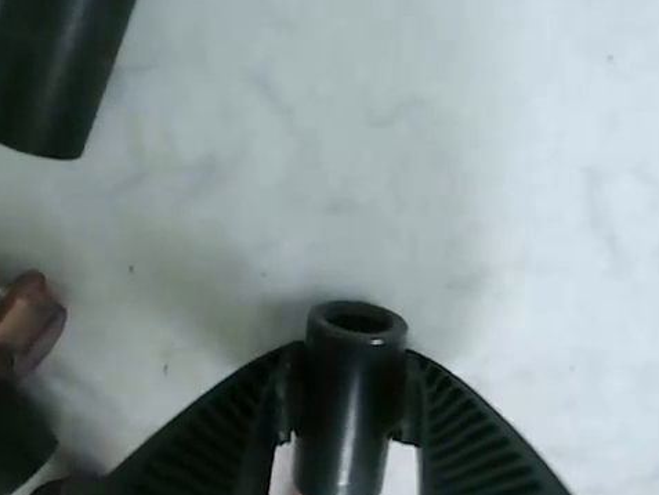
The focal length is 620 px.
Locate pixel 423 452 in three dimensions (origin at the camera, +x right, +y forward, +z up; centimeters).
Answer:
(1.4, 9.5, -3.2)

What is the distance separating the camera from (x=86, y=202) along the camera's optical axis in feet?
0.375

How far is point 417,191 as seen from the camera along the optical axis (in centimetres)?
11.3

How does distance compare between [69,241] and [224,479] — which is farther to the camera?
[69,241]

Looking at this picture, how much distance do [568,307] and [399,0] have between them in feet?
0.214

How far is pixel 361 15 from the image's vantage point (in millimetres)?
105

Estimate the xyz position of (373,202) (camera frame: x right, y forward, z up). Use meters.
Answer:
(0.008, 0.114, 0.008)

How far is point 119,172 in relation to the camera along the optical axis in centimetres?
11.3

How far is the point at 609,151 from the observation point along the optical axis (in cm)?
11.1

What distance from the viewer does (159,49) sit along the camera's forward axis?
0.107 metres

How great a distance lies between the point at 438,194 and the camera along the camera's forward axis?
0.114 metres

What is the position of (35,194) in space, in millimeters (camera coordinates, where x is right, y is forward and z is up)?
(-52, 114, 9)

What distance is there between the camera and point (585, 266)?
0.384 ft

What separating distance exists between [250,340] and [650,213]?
8.0cm

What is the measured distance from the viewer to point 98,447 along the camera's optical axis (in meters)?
0.129

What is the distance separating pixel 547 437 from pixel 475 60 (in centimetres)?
7.8

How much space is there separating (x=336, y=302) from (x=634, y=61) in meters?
0.068

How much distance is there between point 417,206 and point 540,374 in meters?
0.044

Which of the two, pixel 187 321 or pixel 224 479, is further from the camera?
pixel 187 321
